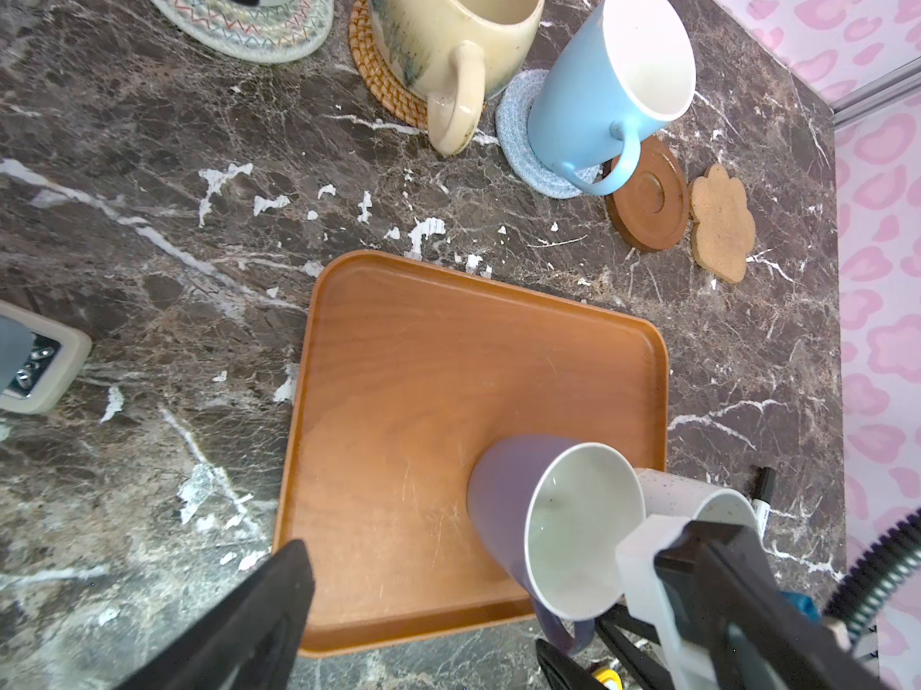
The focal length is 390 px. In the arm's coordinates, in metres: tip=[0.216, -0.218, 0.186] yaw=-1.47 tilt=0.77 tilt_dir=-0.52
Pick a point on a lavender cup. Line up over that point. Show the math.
Lavender cup: pixel (499, 493)
Going straight down, the gripper lands at: (356, 462)
Offset right in the image ≈ 0.073 m
Offset up in the image ≈ -0.015 m
Image right, in the arm's axes = (cos(yaw), sin(yaw)) = (cos(-1.47), sin(-1.47)) = (0.101, -0.995)
Image up, in the arm's axes = (-sin(yaw), cos(yaw)) = (0.995, 0.101)
Move = offset right * image right + offset up * image up = 0.073 * (0.101, -0.995) + (-0.015) * (0.995, 0.101) = (-0.008, -0.074) m
Goal = tip + move = (0.216, -0.218) + (-0.008, -0.074) = (0.208, -0.292) m
Length of the move = sqrt((-0.008)^2 + (-0.074)^2) = 0.074 m
Lined up to begin with (within 0.02 m)? 0.074 >= 0.02, so no
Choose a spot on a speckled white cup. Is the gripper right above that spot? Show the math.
Speckled white cup: pixel (681, 493)
Going straight down, the gripper lands at: (356, 462)
Offset right in the image ≈ 0.196 m
Offset up in the image ≈ -0.024 m
Image right, in the arm's axes = (cos(yaw), sin(yaw)) = (cos(-1.47), sin(-1.47)) = (0.101, -0.995)
Image up, in the arm's axes = (-sin(yaw), cos(yaw)) = (0.995, 0.101)
Move = offset right * image right + offset up * image up = 0.196 * (0.101, -0.995) + (-0.024) * (0.995, 0.101) = (-0.004, -0.197) m
Goal = tip + move = (0.216, -0.218) + (-0.004, -0.197) = (0.212, -0.415) m
Length of the move = sqrt((-0.004)^2 + (-0.197)^2) = 0.197 m
Lined up (within 0.02 m)? 0.197 >= 0.02, so no
